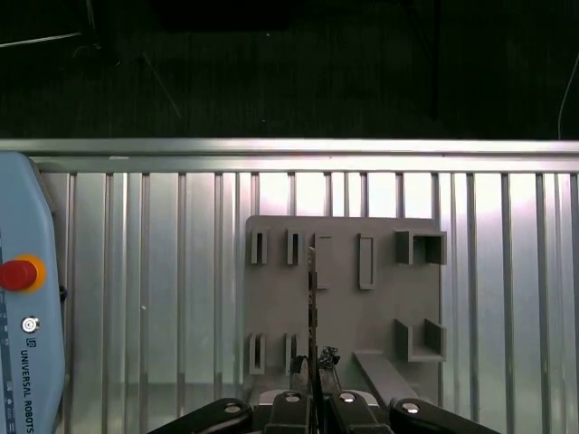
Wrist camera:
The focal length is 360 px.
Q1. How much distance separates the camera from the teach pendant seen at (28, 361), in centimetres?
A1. 34.3

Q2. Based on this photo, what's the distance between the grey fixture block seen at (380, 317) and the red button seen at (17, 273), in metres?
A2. 0.356

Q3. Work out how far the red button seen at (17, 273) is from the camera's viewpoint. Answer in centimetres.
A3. 32.7

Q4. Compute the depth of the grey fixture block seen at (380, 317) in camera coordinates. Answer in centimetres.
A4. 38.0

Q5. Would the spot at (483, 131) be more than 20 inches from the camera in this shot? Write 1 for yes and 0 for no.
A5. 1

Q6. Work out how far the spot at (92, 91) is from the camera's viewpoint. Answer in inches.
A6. 47.9

